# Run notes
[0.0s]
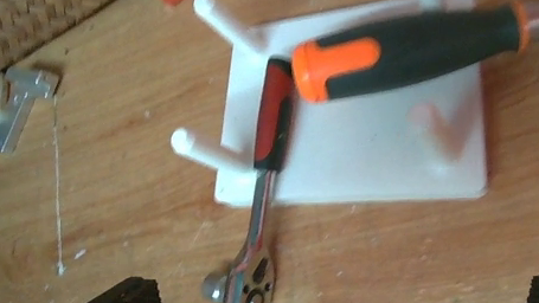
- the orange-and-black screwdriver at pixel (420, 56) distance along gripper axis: 6 inches
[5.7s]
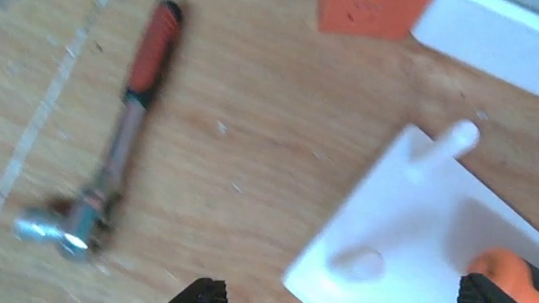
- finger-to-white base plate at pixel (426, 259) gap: 7 inches
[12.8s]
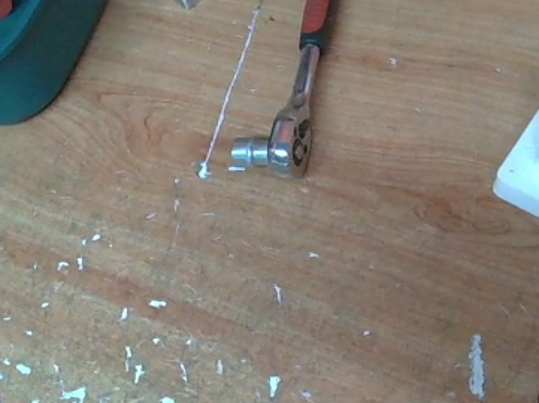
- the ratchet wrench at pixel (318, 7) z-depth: 13 inches
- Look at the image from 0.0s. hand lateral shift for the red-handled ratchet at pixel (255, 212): Left 2 inches
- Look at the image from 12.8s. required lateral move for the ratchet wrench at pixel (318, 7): Right
